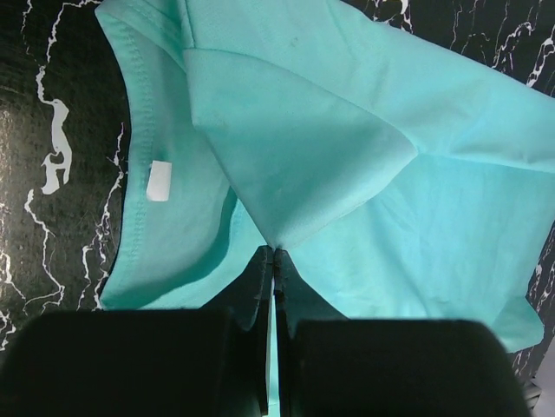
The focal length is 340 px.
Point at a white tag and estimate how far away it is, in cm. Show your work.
Position in the image: (160, 171)
Edge pixels: (157, 200), (161, 161)
Apparent span = √((161 - 157)² + (200 - 161)²) = 39 px
True span ≈ 2.5 cm
Depth = focal length × true span / apparent span = 340 × 2.5 / 39 = 21.8 cm
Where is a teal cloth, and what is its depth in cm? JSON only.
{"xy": [324, 135], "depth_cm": 17.6}
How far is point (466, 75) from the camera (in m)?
0.294
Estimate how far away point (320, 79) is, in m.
0.233
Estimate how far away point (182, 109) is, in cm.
20.8
